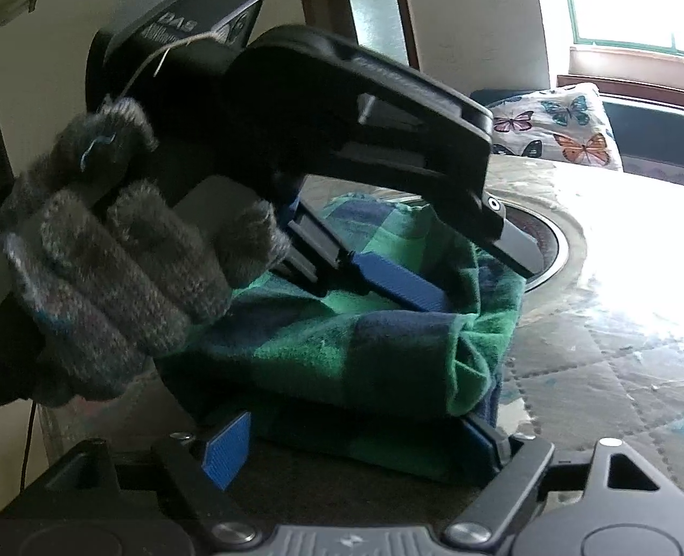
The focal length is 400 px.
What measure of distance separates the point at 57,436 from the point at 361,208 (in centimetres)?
27.6

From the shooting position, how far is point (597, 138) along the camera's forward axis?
1284 millimetres

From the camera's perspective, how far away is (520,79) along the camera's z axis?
5.725 feet

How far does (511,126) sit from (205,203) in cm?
169.5

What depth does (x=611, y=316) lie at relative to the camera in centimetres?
21.1

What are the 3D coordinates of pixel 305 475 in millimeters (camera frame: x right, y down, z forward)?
(-16, 84, 157)

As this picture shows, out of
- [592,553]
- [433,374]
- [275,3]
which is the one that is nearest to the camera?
[592,553]

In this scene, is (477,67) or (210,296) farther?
(477,67)

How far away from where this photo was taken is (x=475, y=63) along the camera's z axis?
1.880 metres

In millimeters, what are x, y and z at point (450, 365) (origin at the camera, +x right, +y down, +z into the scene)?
(37, 30, 131)

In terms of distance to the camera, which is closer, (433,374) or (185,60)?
(185,60)

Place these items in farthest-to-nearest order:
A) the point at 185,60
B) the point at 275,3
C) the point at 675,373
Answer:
the point at 275,3, the point at 675,373, the point at 185,60

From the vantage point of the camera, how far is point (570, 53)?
1.864 m

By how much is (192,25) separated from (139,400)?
21.6 cm

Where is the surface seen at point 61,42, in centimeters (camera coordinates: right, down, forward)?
(-343.9, -304.1, 339.3)

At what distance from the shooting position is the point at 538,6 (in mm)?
1463

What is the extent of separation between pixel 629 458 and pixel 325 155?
0.116 metres

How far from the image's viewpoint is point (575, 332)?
8.10 inches

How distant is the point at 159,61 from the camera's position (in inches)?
4.09

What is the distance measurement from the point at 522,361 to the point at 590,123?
5.169 ft

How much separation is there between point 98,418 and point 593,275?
1.190 feet

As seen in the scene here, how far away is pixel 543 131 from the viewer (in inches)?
55.40
